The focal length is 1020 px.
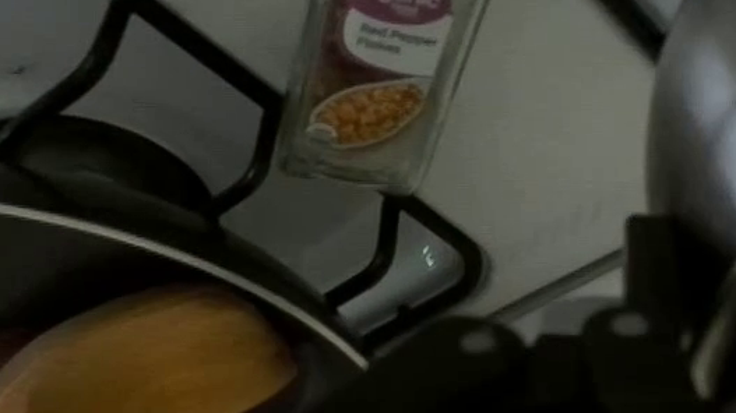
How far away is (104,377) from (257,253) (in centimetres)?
9.4

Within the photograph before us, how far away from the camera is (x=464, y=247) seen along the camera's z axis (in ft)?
1.24

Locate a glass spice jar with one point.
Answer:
(390, 13)

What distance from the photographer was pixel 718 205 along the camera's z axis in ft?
0.43

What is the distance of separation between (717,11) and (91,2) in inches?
9.23

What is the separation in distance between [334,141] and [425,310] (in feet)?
0.48

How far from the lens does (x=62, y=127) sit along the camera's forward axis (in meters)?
0.36

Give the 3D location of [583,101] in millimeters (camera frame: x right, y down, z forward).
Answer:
(70, -34, 327)

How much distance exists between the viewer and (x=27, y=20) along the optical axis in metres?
0.34

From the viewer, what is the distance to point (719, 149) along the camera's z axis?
131mm

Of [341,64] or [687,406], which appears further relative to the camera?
[341,64]

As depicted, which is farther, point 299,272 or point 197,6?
point 299,272

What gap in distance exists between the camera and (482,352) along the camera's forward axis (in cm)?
11.8

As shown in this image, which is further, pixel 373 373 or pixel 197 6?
pixel 197 6

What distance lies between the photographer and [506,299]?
1.316 feet

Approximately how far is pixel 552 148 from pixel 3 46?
18.3 centimetres

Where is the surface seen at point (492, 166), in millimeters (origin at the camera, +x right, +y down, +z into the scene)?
(43, -14, 351)

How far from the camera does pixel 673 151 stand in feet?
0.48
